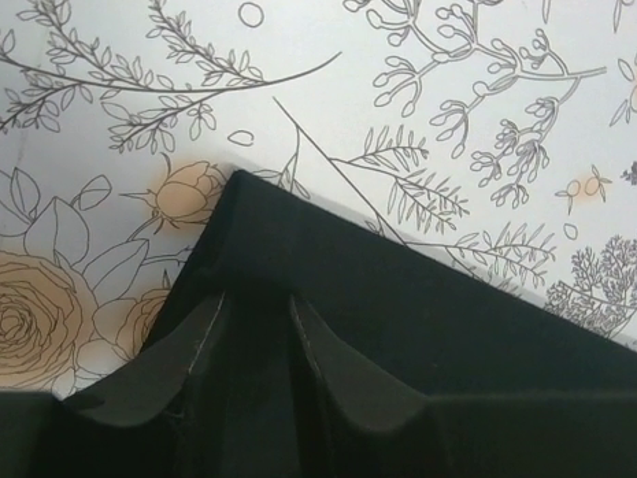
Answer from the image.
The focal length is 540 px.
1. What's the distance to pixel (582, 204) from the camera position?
7.9 inches
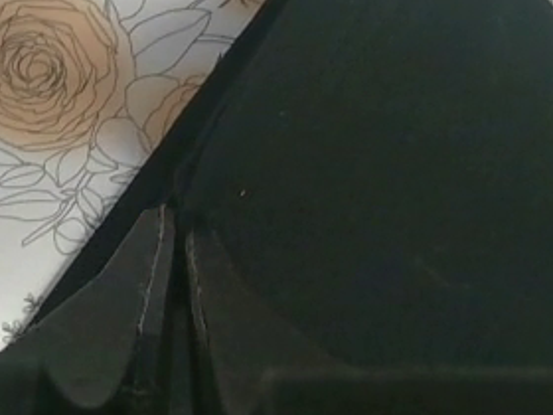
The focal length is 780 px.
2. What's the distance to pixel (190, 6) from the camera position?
6.7 inches
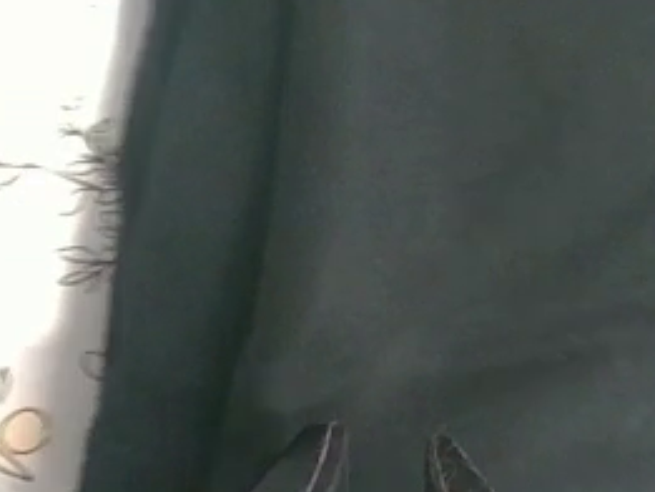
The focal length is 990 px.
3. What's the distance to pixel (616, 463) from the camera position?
9.1 inches
